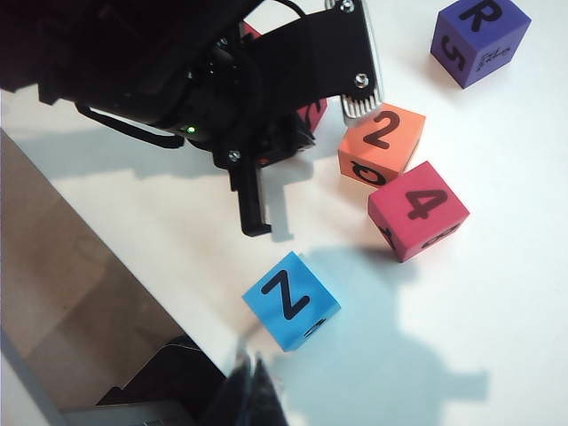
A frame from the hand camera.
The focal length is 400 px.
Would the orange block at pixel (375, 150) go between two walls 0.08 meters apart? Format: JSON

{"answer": true}

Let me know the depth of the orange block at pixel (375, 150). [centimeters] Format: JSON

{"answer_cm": 30.7}

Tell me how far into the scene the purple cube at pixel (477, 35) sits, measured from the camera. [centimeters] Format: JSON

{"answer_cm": 32.0}

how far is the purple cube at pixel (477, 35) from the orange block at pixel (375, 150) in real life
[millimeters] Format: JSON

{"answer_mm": 125}

